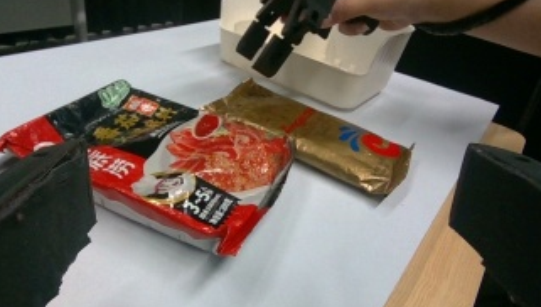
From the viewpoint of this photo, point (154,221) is 226 millimeters away.
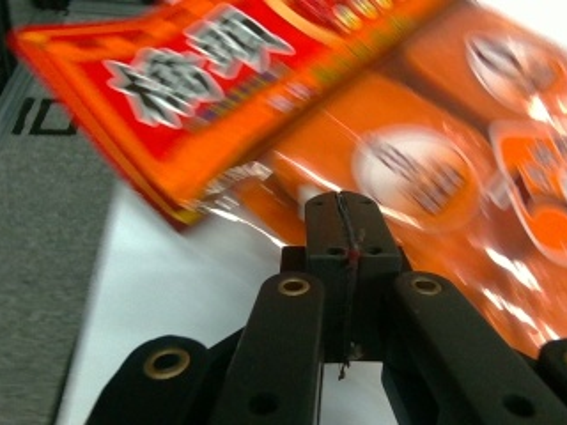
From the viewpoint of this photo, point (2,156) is 946 millimeters away.
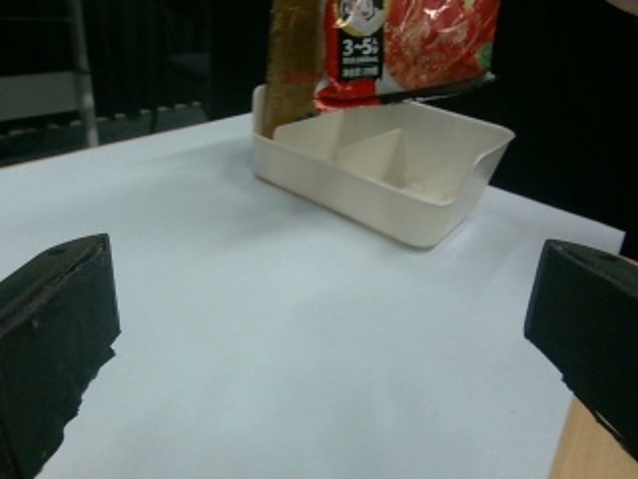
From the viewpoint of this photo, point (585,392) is 83 millimeters away.
